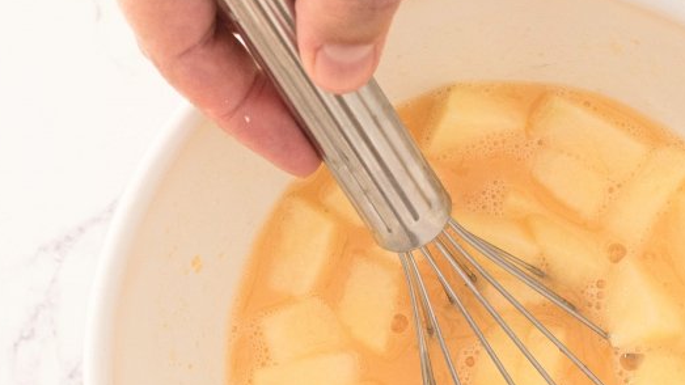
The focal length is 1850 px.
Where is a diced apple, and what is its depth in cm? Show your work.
Pixel: (587, 134)
Opposite edges: (535, 108), (638, 163)
Apparent size = sqrt((638 - 535)**2 + (163 - 108)**2) = 117 px
Real size ~ 3.3 cm
Depth = focal length * real size / apparent size = 1850 * 3.3 / 117 = 52.2 cm
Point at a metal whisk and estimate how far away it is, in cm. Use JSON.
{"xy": [390, 186], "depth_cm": 46.1}
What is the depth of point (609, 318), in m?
0.52
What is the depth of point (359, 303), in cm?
51.7
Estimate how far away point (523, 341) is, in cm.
52.0
